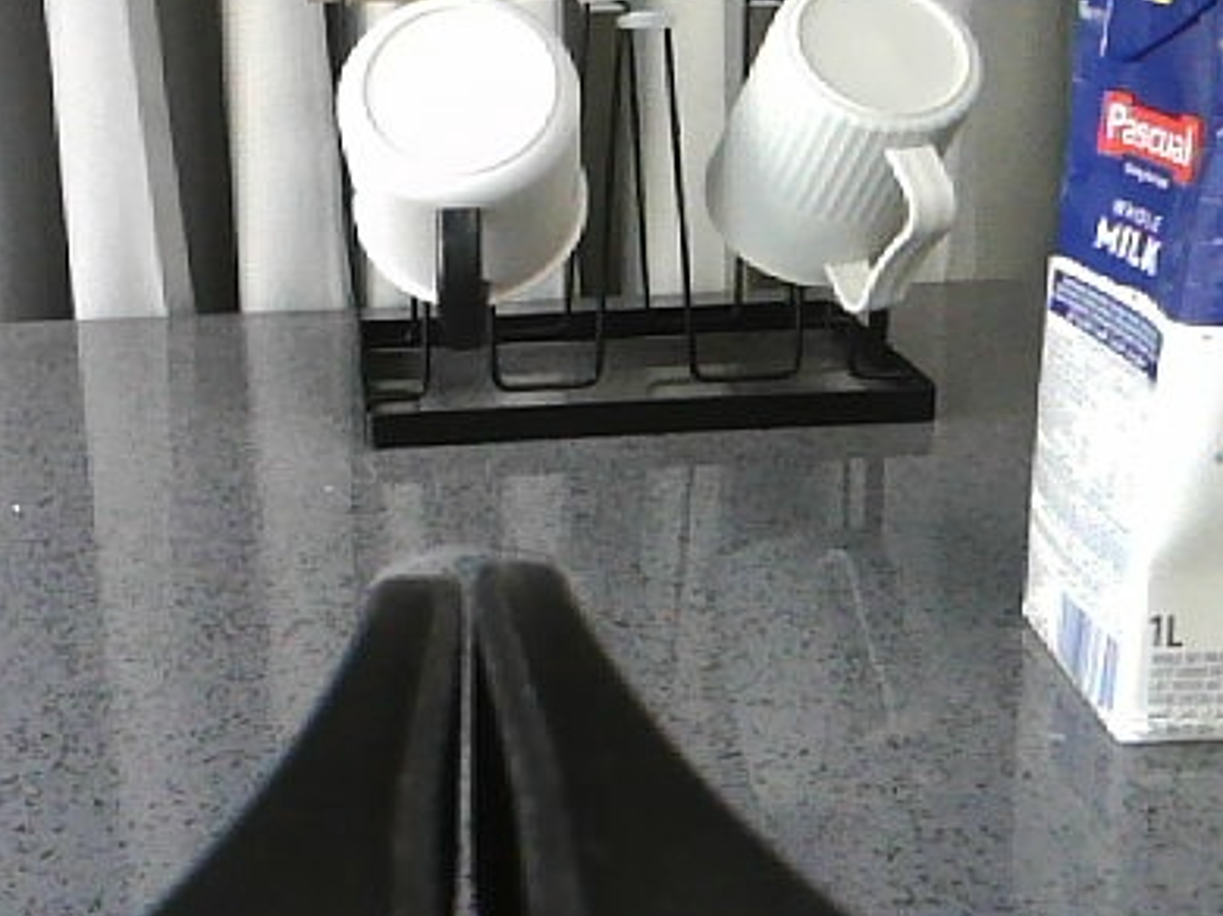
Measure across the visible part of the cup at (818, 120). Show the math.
True size ≈ 8.2 cm
Endpoints: (746, 88), (949, 178)
Size in pixels = √((949 - 746)² + (178 - 88)²) = 222 px
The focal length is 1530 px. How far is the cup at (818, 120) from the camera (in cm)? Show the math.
Depth = focal length × true size / size in pixels = 1530 × 8.2 / 222 = 56.5 cm
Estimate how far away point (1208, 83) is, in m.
0.34
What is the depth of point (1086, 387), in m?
0.39
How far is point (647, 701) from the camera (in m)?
0.40
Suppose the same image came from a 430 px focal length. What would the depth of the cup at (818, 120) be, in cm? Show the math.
Depth = focal length × true size / size in pixels = 430 × 8.2 / 222 = 15.9 cm
